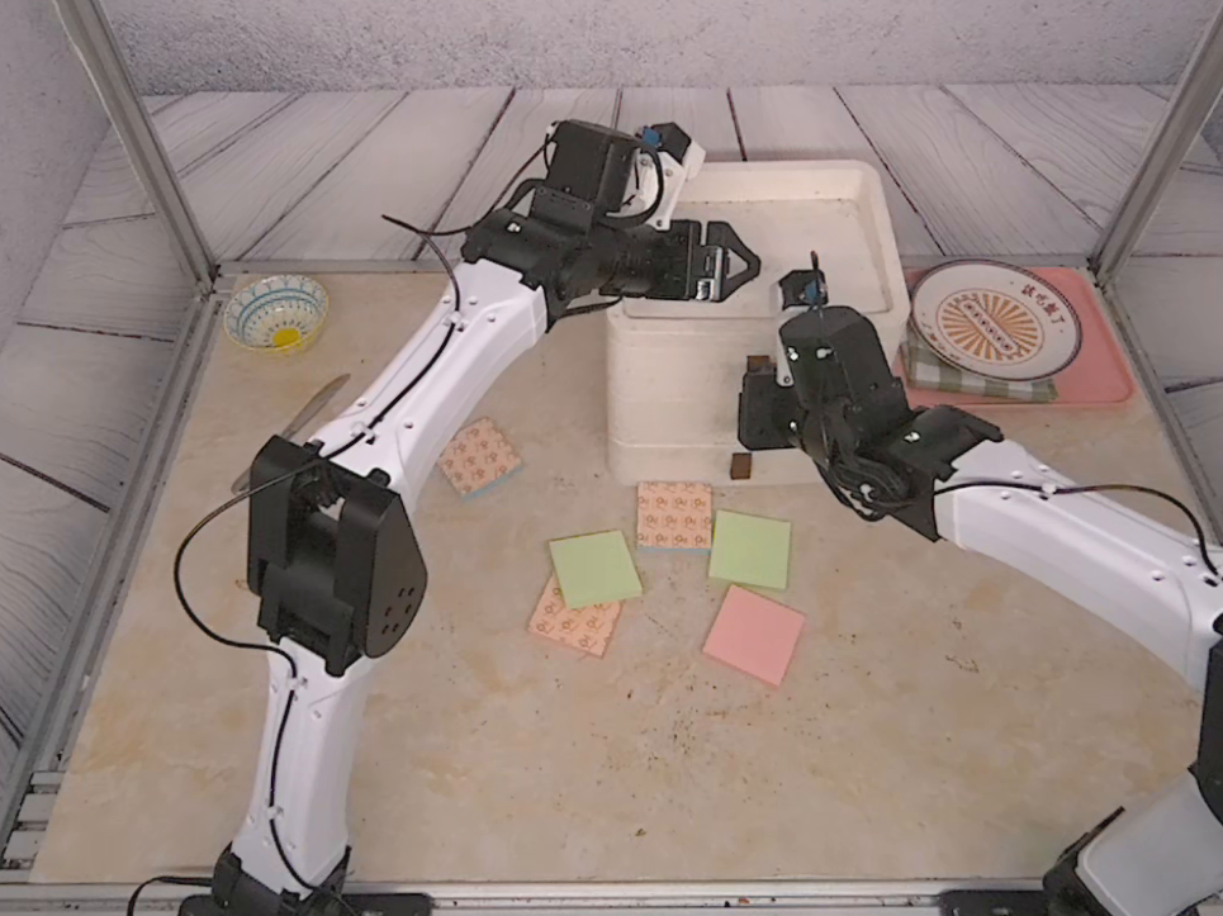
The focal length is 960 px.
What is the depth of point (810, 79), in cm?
107.9
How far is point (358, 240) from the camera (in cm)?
126.0
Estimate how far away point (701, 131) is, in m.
1.127
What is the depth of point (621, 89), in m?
1.090
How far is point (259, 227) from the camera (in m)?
1.237
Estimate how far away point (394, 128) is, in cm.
112.1
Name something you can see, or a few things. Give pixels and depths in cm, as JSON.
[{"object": "small patterned bowl", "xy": [278, 314], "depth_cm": 117.4}, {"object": "white patterned plate", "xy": [1008, 321], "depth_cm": 116.1}]
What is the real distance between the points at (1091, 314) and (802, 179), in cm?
46.5
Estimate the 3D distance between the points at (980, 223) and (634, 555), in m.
0.648
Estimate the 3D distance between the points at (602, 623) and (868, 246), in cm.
44.1
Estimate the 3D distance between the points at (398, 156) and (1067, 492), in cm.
84.7
